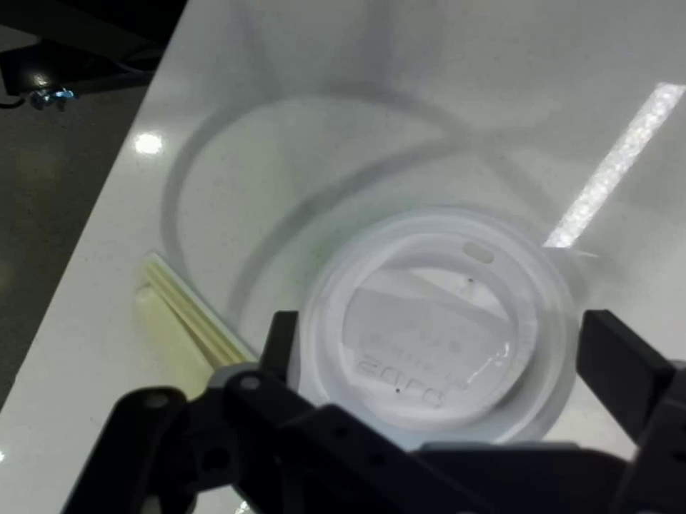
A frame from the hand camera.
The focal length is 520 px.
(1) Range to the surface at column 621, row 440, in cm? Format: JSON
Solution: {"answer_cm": 18.8}
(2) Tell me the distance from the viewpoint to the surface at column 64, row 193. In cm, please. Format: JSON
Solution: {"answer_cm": 114.9}
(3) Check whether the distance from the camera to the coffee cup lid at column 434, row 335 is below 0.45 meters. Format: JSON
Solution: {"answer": true}
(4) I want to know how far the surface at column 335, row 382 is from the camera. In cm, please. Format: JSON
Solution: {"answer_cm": 19.6}
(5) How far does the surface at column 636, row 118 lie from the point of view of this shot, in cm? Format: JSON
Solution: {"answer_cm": 16.7}
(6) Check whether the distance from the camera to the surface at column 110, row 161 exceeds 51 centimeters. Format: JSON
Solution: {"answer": true}
